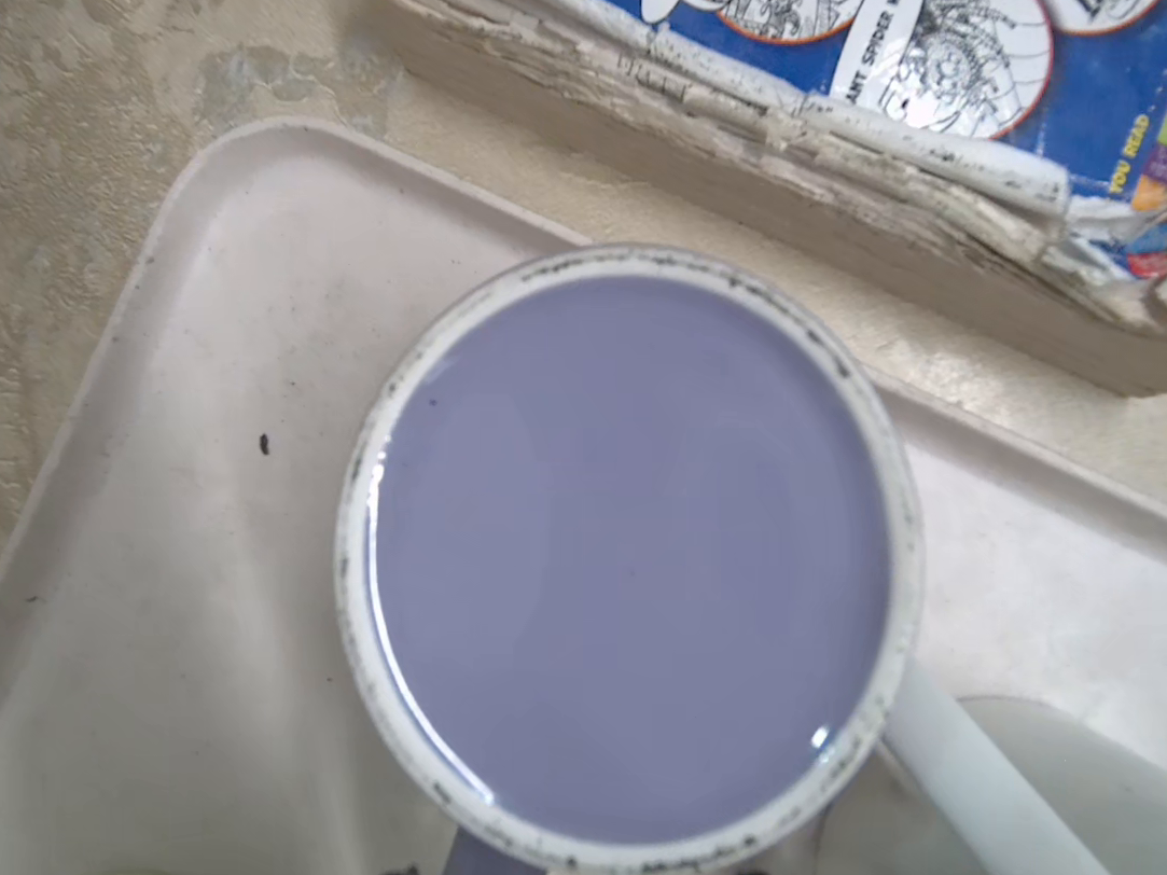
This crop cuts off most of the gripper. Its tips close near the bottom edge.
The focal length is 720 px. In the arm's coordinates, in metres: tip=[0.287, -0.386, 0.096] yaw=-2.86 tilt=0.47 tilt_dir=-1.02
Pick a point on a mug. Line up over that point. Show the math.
Mug: at (628, 510)
Going straight down, the gripper lands at: (570, 849)
Gap right in the image ≈ 0.007 m
Gap up in the image ≈ 0.042 m
Image right, in the arm's axes = (cos(yaw), sin(yaw)) = (cos(-2.86), sin(-2.86)) = (-0.961, -0.278)
Image up, in the arm's axes = (-sin(yaw), cos(yaw)) = (0.278, -0.961)
Move = gap right * image right + gap up * image up = 0.007 * (-0.961, -0.278) + 0.042 * (0.278, -0.961) = (0.005, -0.042) m
Target = tip + move = (0.287, -0.386) + (0.005, -0.042) = (0.292, -0.428) m
Distance to move = sqrt(0.005^2 + (-0.042)^2) = 0.042 m
Lined up already (within 0.02 m)? 0.042 >= 0.02, so no
